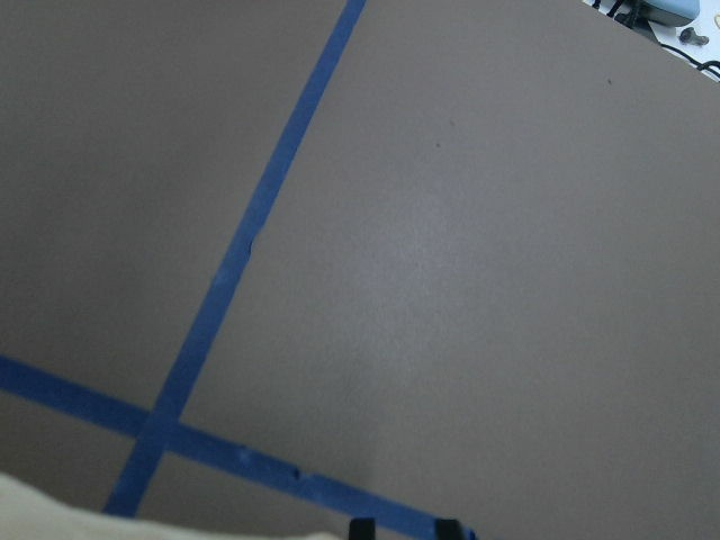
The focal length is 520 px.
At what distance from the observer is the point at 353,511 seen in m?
0.193

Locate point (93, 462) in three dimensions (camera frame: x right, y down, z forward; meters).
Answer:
(-0.089, 0.065, 0.172)

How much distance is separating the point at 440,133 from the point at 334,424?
0.569 ft

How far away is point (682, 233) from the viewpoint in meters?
0.333

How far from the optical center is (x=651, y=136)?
14.42 inches

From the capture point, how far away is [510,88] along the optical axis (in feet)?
1.094

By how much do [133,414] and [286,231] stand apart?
0.317 feet

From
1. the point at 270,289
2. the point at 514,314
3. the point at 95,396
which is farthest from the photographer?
the point at 514,314

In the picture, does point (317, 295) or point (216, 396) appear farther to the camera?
point (317, 295)

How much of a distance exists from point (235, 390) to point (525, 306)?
5.85 inches

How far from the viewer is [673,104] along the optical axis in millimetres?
395

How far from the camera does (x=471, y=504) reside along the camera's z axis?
0.210 m

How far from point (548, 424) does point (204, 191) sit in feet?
0.615

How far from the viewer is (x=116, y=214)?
211mm

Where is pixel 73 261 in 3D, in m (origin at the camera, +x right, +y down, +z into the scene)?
(-0.110, -0.003, 0.198)

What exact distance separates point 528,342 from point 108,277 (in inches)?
7.44

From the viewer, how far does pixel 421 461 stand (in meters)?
0.210

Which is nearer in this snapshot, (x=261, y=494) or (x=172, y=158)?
(x=261, y=494)

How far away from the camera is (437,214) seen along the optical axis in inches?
10.53

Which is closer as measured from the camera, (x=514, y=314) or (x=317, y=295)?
(x=317, y=295)

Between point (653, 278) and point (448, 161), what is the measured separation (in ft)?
0.461

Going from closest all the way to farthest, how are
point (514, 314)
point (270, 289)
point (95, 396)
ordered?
point (95, 396), point (270, 289), point (514, 314)

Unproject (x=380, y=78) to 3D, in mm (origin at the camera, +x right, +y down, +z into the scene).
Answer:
(11, -109, 297)
